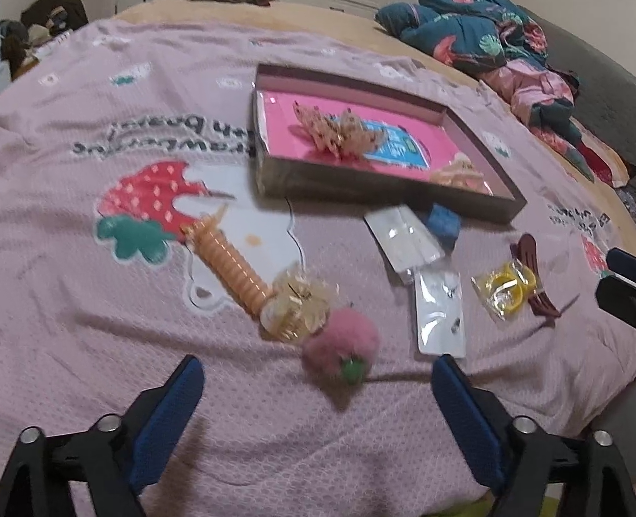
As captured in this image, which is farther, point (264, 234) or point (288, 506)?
point (264, 234)

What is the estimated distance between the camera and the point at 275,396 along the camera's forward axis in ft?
0.481

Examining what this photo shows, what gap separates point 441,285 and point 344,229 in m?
0.083

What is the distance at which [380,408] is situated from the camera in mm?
158

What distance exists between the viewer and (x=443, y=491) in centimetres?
13.6

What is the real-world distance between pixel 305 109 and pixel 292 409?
278mm

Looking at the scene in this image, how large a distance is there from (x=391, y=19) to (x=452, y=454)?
5.131 feet

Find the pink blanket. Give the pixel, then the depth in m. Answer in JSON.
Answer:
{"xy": [60, 269], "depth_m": 0.151}

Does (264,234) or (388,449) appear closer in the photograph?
(388,449)

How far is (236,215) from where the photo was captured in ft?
0.722

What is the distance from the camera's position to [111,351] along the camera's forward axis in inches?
5.29

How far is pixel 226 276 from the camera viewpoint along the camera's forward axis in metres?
0.178

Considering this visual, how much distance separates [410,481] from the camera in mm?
137

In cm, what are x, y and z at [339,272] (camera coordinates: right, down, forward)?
(1.4, 0.9, 21.0)

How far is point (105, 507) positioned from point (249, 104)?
37.7cm

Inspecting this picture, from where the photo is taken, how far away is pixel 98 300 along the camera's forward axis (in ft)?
0.484

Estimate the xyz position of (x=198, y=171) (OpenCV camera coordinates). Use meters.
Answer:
(-0.100, -0.075, 0.244)
